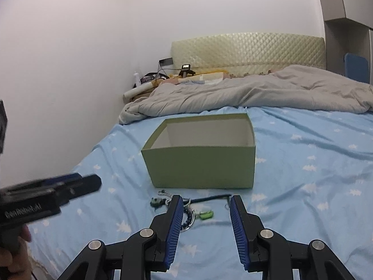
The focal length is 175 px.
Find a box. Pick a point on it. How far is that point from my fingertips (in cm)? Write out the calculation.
Where the fingertips would meet: pixel (205, 203), depth ≈ 12.9 cm
Box: pixel (203, 164), depth ≈ 35.4 cm
Forward = object depth − fingertip depth = 35.4 − 12.9 = 22.5 cm
Right of the fingertips ≈ -0.3 cm
Down from the fingertips ≈ -1.6 cm
Total distance = √(forward² + right² + down²) = √(22.5² + (-0.3)² + (-1.6)²) = 22.6 cm
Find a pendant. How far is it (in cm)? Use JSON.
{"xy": [206, 215], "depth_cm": 31.2}
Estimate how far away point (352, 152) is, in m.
0.386
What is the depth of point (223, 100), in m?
0.809
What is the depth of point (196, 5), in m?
1.395
